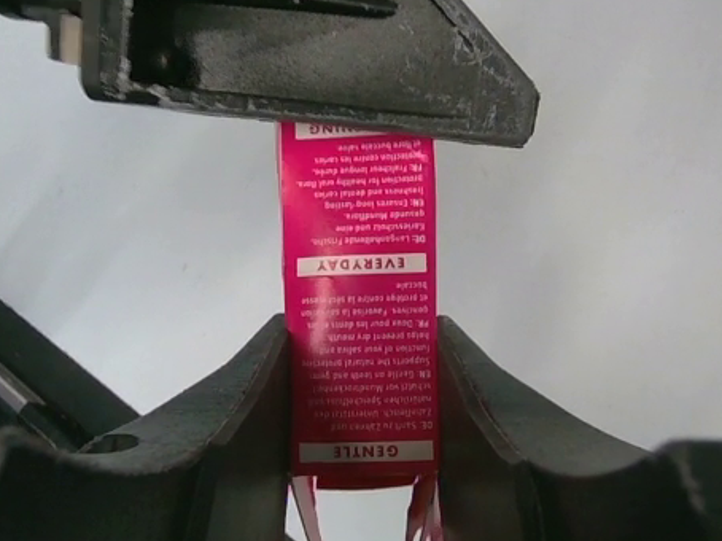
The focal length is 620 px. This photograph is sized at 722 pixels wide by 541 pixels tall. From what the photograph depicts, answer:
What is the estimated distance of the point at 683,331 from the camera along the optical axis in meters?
0.348

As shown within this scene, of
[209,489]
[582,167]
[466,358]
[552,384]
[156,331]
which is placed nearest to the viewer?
[209,489]

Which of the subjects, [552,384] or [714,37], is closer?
[552,384]

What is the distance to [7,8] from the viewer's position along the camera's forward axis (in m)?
0.161

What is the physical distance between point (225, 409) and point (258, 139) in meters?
0.397

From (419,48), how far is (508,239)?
277 mm

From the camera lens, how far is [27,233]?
48.8 cm

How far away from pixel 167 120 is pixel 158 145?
23mm

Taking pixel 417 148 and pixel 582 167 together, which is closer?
pixel 417 148

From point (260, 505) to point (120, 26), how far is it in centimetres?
9.2

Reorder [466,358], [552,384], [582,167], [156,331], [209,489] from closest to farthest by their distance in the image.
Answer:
[209,489]
[466,358]
[552,384]
[582,167]
[156,331]

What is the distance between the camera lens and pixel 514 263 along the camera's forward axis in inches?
15.18

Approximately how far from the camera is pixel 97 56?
4.76 inches

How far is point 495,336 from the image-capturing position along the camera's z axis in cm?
37.4

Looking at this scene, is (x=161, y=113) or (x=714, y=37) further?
(x=161, y=113)

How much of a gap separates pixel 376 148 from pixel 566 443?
75 millimetres

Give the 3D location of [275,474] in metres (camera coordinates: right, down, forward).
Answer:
(-0.015, 0.035, 0.108)

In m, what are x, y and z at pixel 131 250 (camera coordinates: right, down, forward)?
(-0.169, -0.015, 0.459)

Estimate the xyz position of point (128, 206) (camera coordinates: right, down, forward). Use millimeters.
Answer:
(-177, -49, 473)

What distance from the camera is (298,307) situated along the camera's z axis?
128mm

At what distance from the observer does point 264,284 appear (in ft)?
1.390

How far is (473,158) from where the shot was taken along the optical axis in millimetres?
415

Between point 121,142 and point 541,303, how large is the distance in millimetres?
346
